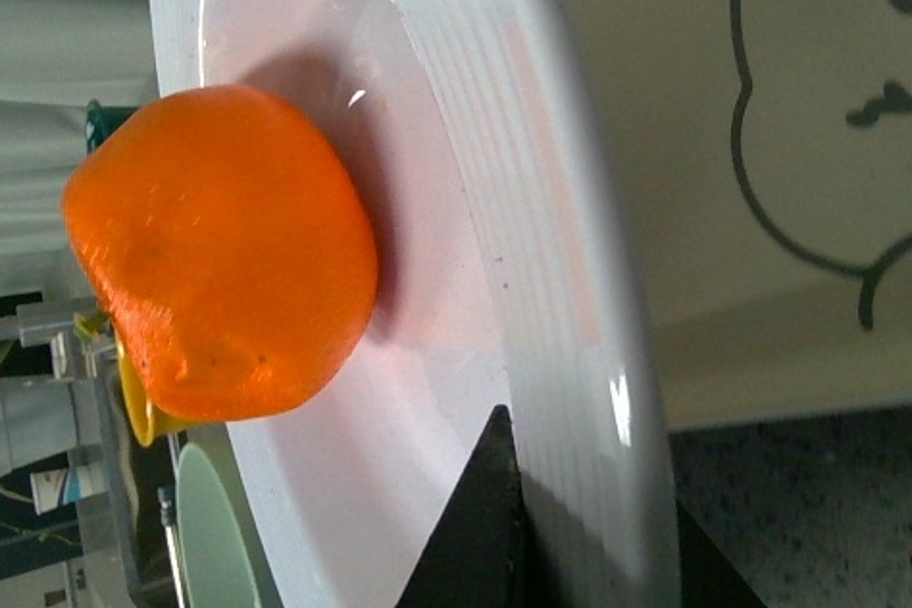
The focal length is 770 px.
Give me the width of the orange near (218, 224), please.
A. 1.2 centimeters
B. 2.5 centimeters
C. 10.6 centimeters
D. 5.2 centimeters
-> D. 5.2 centimeters
